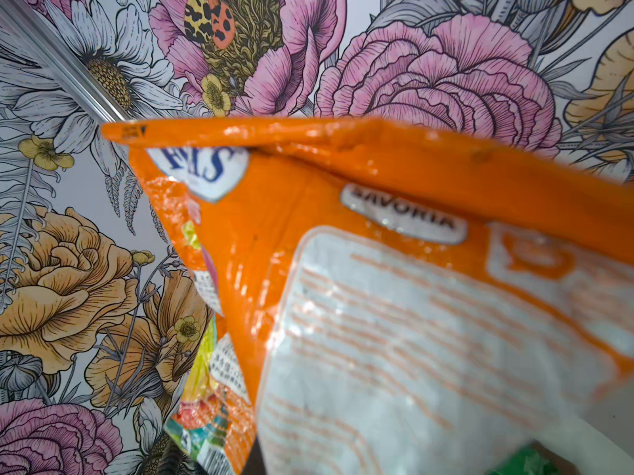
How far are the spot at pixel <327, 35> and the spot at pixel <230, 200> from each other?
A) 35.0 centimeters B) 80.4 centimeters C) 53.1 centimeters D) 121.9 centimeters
A)
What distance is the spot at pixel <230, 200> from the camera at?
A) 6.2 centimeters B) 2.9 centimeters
A)
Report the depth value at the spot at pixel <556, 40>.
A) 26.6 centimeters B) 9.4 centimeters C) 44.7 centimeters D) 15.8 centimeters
A)
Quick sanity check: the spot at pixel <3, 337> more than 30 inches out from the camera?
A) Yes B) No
B)
